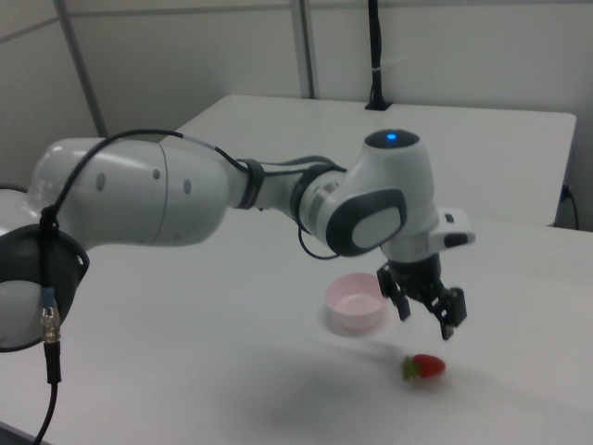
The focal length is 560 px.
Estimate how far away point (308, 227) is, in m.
0.732
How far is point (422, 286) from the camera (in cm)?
80.5
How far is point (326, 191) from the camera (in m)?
0.701
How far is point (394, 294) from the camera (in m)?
0.908
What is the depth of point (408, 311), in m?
0.926
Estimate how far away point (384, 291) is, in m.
0.906
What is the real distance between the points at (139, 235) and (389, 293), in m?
0.476
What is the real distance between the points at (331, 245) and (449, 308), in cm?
23.0
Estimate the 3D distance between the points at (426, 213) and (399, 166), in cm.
9.0
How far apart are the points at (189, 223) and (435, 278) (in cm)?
40.0
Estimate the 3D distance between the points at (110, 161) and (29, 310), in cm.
15.1
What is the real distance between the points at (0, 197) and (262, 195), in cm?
31.1
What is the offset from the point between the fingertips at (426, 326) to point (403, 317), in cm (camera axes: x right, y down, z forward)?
-3.4, -1.2, 1.8
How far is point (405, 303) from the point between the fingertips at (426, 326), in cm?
4.9
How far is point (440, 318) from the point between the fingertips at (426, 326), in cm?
6.8
